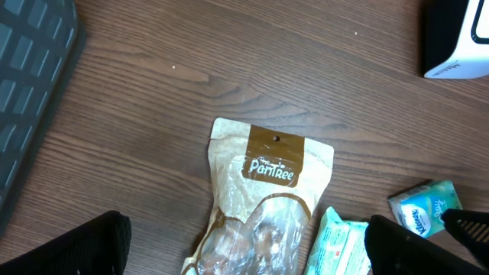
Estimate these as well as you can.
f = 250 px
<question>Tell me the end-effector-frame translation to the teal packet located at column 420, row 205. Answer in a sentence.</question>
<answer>The gripper should go 8.4 in right, 5.2 in down and 6.4 in forward.</answer>
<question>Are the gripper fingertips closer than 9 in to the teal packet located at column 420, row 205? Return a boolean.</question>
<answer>False</answer>
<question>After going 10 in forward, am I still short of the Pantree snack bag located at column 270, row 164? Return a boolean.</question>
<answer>False</answer>
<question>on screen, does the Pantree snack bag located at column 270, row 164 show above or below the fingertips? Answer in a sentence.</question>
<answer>The Pantree snack bag located at column 270, row 164 appears above the fingertips in the frame.</answer>
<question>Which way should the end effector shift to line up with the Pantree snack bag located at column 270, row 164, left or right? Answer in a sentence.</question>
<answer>With the gripper as reference, the Pantree snack bag located at column 270, row 164 sits to the right.</answer>
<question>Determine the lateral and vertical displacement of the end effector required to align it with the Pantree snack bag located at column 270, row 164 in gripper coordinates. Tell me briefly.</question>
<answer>It's 1.2 in right and 3.1 in down.</answer>
